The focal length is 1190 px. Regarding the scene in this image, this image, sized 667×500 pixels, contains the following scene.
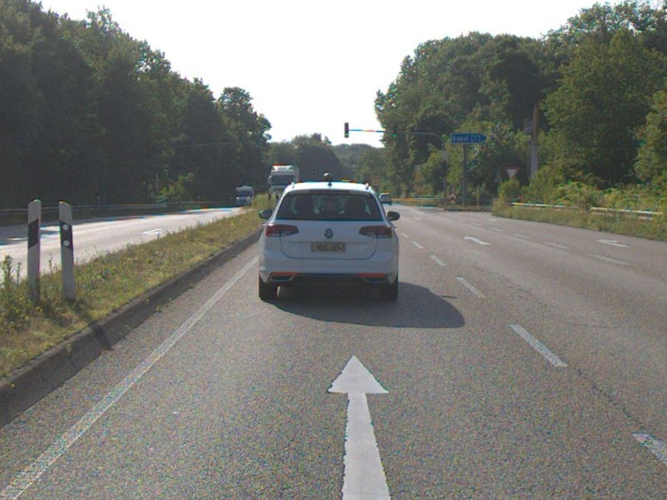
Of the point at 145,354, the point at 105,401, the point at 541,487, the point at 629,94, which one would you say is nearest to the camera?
the point at 541,487

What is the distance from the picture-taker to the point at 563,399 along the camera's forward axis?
848 cm

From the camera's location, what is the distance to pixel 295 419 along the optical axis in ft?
25.6

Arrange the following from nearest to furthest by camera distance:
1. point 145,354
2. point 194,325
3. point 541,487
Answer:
point 541,487 < point 145,354 < point 194,325

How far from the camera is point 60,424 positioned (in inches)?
299

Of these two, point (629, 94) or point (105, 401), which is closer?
point (105, 401)

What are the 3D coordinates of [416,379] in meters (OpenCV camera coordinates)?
(0.65, 0.97, 9.44)

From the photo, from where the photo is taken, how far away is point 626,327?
41.7 feet

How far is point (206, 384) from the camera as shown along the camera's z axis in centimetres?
911

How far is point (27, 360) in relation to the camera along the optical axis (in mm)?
9083

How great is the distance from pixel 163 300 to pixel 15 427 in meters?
7.12

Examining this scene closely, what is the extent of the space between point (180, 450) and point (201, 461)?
259 mm

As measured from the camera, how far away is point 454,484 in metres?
6.21

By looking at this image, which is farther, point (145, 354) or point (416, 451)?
point (145, 354)

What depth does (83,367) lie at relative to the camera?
31.8 ft

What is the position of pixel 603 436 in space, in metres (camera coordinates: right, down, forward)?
(1.64, 1.08, 7.30)

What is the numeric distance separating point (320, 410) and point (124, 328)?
4.22 metres

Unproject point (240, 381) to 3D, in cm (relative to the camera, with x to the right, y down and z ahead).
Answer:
(-71, 96, 923)

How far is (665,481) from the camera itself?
6.25 meters

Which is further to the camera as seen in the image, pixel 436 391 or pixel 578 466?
pixel 436 391

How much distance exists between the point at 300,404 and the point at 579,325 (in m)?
5.50

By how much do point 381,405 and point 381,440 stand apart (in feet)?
3.68

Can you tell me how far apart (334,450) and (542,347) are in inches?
184
